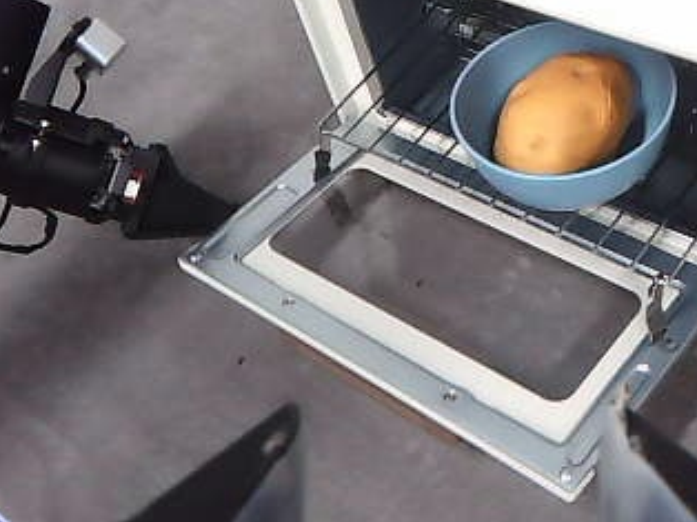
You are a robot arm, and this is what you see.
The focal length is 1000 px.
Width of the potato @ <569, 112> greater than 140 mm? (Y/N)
N
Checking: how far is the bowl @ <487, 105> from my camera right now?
558 mm
